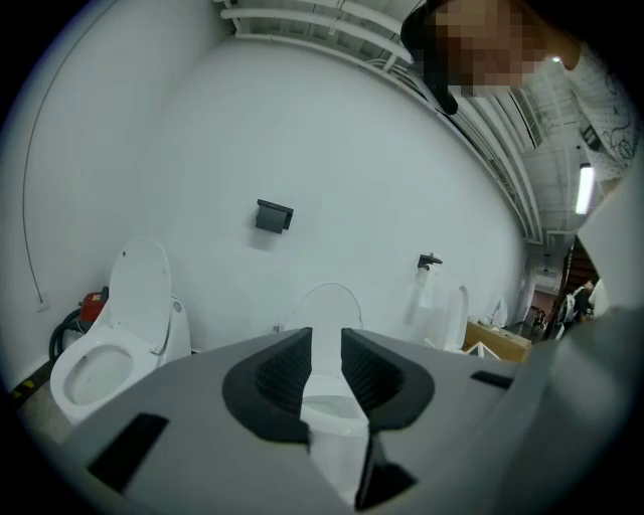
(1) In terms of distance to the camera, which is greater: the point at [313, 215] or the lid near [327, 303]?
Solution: the point at [313, 215]
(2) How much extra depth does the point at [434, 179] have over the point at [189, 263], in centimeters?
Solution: about 33.5 cm
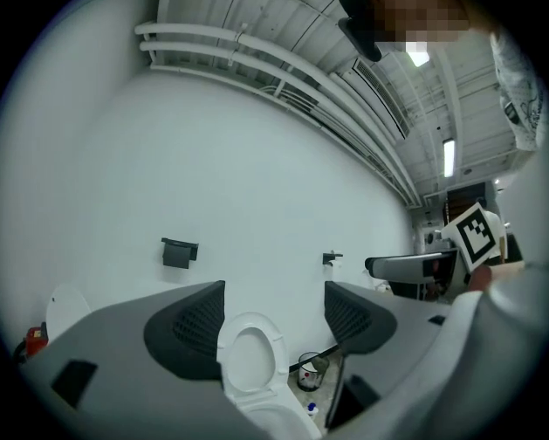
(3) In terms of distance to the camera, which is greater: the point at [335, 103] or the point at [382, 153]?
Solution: the point at [382, 153]
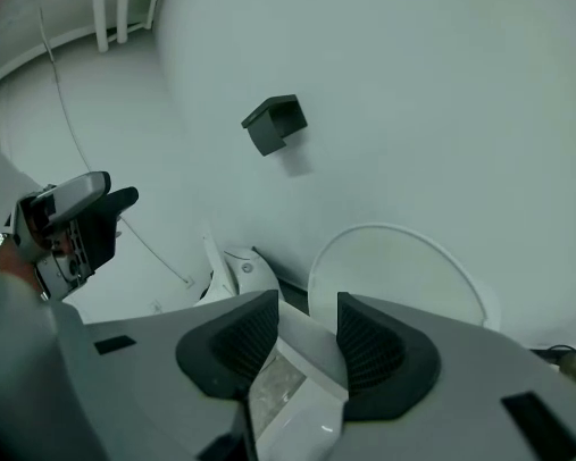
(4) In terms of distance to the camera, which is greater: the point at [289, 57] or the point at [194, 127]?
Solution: the point at [194, 127]
